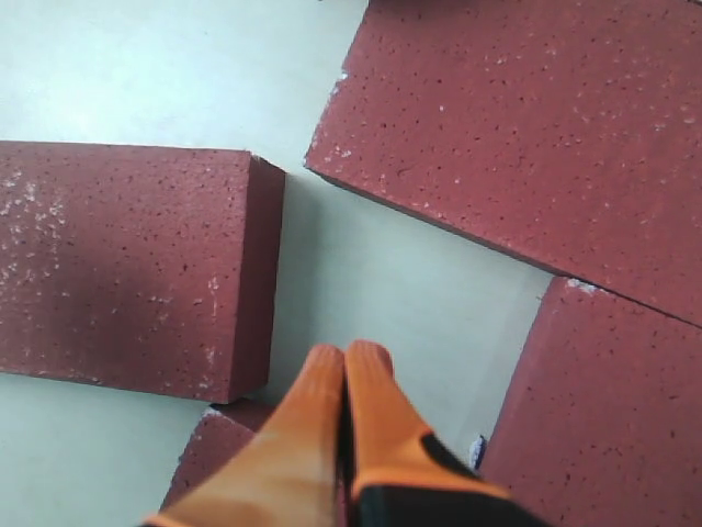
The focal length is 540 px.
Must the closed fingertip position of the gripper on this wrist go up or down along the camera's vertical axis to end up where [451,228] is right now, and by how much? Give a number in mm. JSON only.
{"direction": "up", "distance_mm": 37}

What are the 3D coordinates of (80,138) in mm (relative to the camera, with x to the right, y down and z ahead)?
(-164, -62, 333)

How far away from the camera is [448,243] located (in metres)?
0.281

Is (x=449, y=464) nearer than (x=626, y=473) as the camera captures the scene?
Yes

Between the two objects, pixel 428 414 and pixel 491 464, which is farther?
pixel 428 414

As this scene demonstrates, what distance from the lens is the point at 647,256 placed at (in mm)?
217

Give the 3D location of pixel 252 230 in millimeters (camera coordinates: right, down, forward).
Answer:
(-47, -5, 261)

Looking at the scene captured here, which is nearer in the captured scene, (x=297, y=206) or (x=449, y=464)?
(x=449, y=464)

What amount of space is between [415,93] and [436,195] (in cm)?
4.7

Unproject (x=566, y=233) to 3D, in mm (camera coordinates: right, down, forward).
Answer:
(89, -3, 224)

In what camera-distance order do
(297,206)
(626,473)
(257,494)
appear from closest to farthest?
(257,494) < (626,473) < (297,206)

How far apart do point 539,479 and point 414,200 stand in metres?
0.124

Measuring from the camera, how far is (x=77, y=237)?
0.270 meters

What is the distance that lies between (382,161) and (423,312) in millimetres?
86

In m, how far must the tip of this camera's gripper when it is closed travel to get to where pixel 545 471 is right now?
0.140

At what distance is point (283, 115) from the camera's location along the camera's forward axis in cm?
30.5

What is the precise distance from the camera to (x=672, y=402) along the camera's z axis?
0.210 meters

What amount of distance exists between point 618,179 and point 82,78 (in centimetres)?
30.5

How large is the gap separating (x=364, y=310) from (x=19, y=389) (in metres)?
0.220

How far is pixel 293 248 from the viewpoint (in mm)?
299

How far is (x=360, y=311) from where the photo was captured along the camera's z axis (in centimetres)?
28.9

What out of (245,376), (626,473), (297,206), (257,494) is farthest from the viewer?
(297,206)

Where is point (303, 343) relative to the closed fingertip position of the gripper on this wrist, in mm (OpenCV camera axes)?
(-24, 24, 174)

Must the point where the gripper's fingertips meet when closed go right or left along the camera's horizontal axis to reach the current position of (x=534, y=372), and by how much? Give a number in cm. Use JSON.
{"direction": "right", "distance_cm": 7.6}

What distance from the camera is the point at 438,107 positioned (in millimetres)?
238

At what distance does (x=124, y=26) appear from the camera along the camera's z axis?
0.331 meters

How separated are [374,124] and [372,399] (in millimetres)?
172
